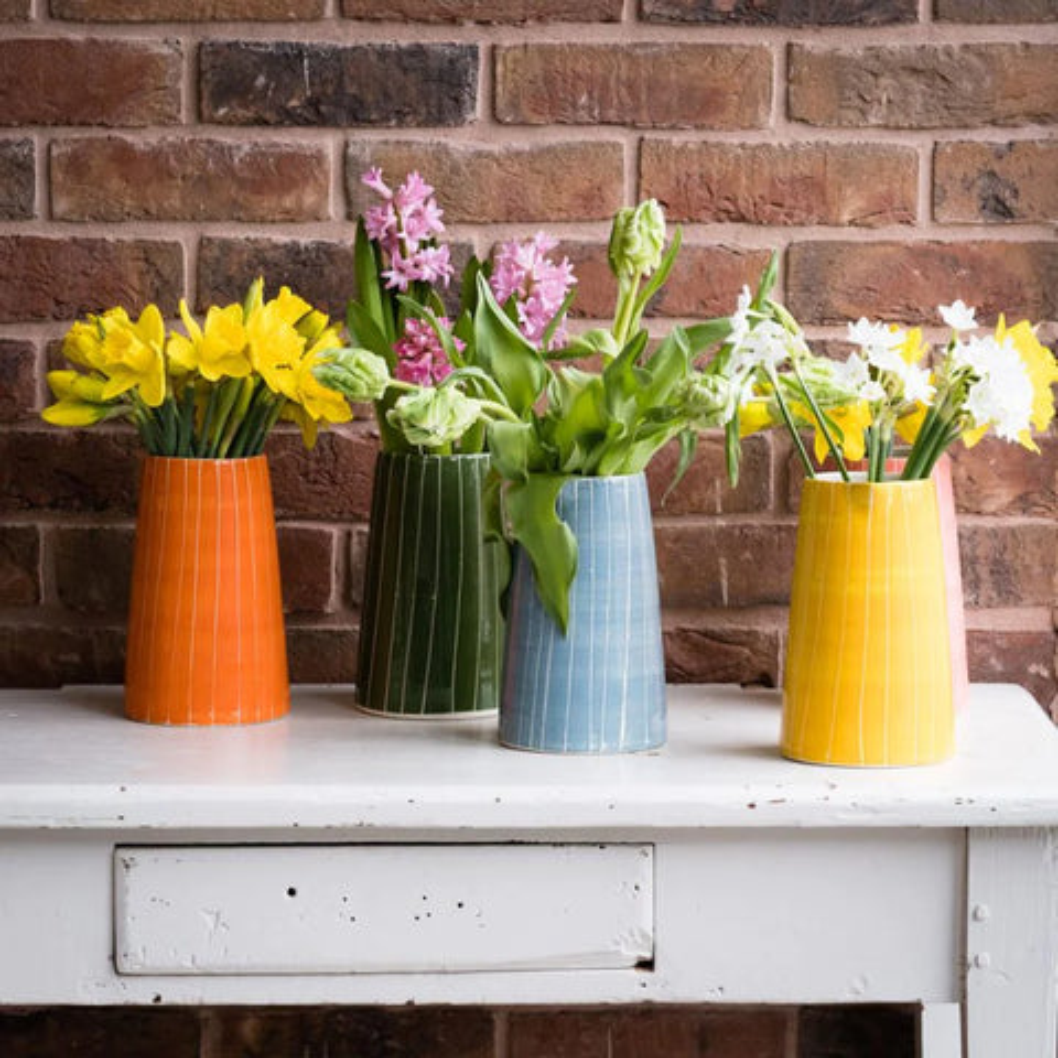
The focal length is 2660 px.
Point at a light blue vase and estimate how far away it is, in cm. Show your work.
Pixel: (598, 638)
Edge pixels: (571, 752), (620, 477)
Size in the image = √((620 - 571)² + (752 - 477)²) = 279 px
Physical size ≈ 18.9 cm
Depth = focal length · physical size / size in the image = 2660 · 18.9 / 279 = 180.2 cm
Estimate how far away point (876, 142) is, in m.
2.047
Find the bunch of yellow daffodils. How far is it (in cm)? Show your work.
Pixel: (201, 375)
Edge pixels: (49, 382), (325, 362)
Size in the image = √((325 - 49)² + (382 - 362)²) = 277 px
Physical size ≈ 19.2 cm
Depth = focal length · physical size / size in the image = 2660 · 19.2 / 277 = 184.4 cm
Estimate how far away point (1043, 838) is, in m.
1.707
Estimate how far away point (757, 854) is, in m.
1.717
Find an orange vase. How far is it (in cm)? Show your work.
Pixel: (206, 596)
Edge pixels: (206, 459), (206, 724)
Size in the image = 724 - 459 = 265 px
Physical size ≈ 18.5 cm
Depth = focal length · physical size / size in the image = 2660 · 18.5 / 265 = 185.7 cm
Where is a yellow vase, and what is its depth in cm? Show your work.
Pixel: (869, 629)
Edge pixels: (867, 765), (869, 483)
Size in the image = √((869 - 867)² + (765 - 483)²) = 282 px
Physical size ≈ 18.6 cm
Depth = focal length · physical size / size in the image = 2660 · 18.6 / 282 = 175.4 cm
